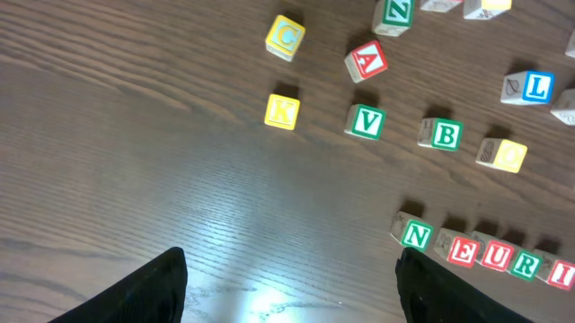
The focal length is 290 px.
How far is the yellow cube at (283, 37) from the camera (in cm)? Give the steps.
Real span ≈ 3.1 cm
Edges: (270, 30), (299, 45)
Apparent span = sqrt((299 - 270)^2 + (45 - 30)^2) = 33 px
Depth = focal length * real span / apparent span = 290 * 3.1 / 33 = 27.2 cm
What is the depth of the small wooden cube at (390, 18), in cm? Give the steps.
Real span ≈ 3.7 cm
Edges: (374, 18), (412, 18)
Apparent span = 412 - 374 = 38 px
Depth = focal length * real span / apparent span = 290 * 3.7 / 38 = 28.2 cm
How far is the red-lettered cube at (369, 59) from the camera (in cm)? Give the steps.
Real span ≈ 3.7 cm
Edges: (349, 70), (383, 52)
Apparent span = sqrt((383 - 349)^2 + (70 - 52)^2) = 38 px
Depth = focal length * real span / apparent span = 290 * 3.7 / 38 = 28.2 cm
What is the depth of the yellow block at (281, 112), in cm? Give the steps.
Real span ≈ 3.0 cm
Edges: (278, 126), (285, 96)
Apparent span = sqrt((285 - 278)^2 + (126 - 96)^2) = 31 px
Depth = focal length * real span / apparent span = 290 * 3.0 / 31 = 28.1 cm
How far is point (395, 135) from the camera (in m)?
0.33
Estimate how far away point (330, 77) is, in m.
0.32
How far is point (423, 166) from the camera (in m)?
0.33
